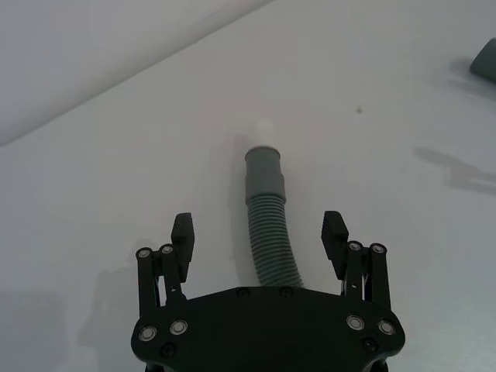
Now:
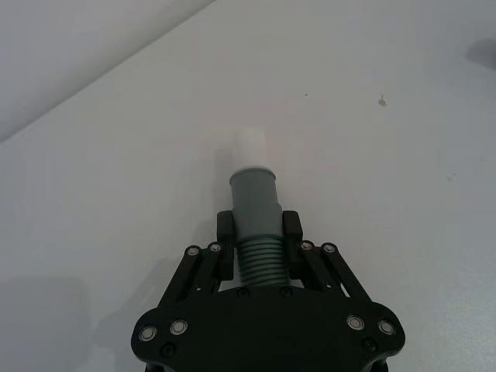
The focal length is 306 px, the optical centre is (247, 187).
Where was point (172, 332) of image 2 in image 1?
on the gripper
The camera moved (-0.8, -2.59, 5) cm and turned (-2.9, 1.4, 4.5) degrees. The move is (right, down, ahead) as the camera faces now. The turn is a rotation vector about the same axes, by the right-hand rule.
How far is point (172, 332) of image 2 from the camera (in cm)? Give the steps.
Match in image 1: it moves with the camera, so can't triangulate
Estimated depth ≈ 10.0 cm
